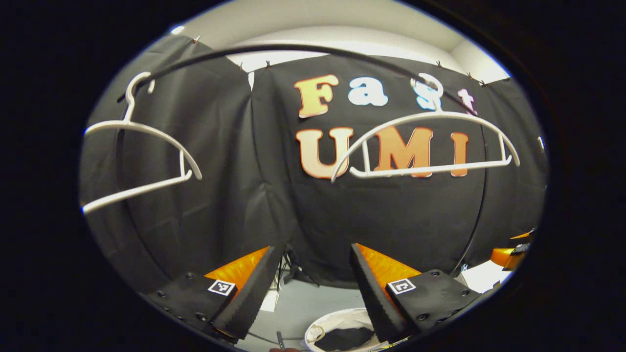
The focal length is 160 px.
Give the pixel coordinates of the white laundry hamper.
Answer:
[337, 319]

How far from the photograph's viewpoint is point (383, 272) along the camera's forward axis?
0.269 ft

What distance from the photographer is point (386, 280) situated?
71 millimetres

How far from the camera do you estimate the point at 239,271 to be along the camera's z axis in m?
0.085

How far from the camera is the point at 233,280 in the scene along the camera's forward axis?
7.2cm
